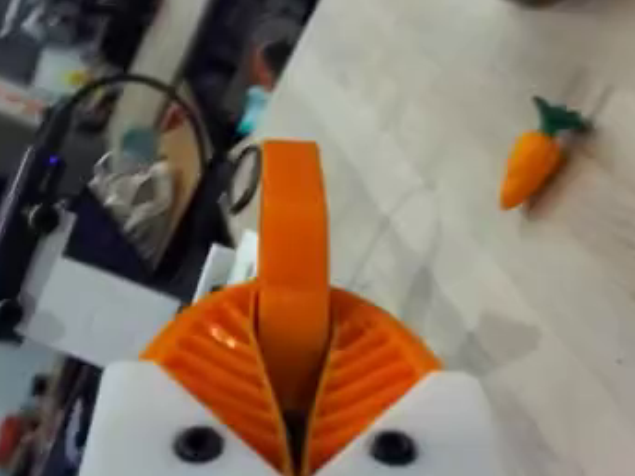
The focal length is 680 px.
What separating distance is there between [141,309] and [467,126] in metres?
0.304

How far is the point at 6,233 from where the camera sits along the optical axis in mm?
389

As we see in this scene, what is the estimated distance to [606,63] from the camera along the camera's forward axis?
45.1 cm

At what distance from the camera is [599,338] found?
38.2 centimetres

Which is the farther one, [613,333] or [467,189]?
[467,189]

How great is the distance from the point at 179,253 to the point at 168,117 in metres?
0.544

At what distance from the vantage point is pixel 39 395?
2.130 meters

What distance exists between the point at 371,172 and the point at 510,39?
0.176 meters

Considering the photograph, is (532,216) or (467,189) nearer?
(532,216)

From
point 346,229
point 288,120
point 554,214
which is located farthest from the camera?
point 288,120

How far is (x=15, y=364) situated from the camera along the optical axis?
2.392m

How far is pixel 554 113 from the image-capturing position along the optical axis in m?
0.439

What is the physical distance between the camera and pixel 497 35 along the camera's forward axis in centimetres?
56.2

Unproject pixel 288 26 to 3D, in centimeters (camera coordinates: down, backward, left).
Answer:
(-35.0, -113.0, 4.9)

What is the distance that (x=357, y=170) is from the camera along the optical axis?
2.251ft

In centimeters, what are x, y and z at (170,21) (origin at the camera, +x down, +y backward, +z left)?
(-73.6, -229.1, 49.9)

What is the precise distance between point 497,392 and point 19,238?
0.310 meters

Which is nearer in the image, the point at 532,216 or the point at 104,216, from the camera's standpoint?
the point at 532,216

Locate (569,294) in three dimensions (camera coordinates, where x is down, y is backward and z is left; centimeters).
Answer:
(3.4, -41.1, -14.9)

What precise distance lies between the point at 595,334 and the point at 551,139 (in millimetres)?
132

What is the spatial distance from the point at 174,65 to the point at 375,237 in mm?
1573

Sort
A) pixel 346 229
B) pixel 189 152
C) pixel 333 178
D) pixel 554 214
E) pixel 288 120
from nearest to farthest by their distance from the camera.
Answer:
pixel 554 214
pixel 346 229
pixel 333 178
pixel 288 120
pixel 189 152

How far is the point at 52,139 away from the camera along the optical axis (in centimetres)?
40.3
